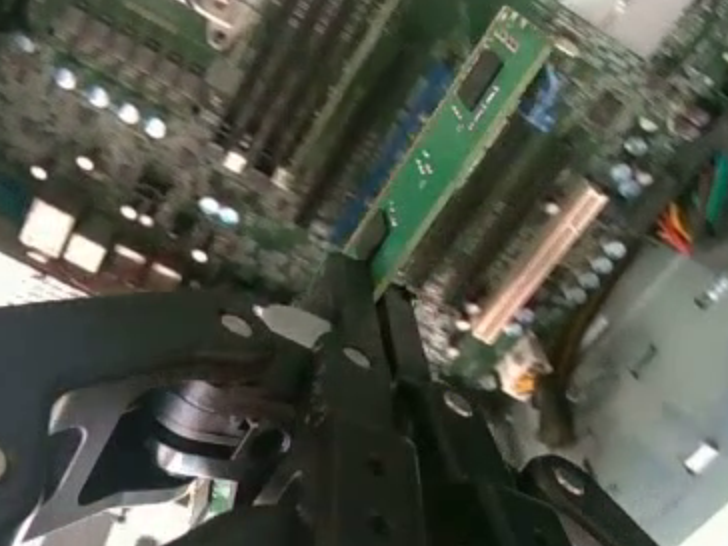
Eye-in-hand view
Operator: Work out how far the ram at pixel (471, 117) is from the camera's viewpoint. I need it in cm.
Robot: roughly 16.7 cm
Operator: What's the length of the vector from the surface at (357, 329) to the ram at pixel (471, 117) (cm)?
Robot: roughly 5.6 cm
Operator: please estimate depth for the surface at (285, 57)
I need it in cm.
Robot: roughly 33.1 cm
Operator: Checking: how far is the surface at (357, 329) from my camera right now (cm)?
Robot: roughly 13.7 cm
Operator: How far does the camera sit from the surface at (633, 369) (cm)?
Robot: roughly 33.9 cm
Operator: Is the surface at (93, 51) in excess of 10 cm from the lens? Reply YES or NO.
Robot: YES
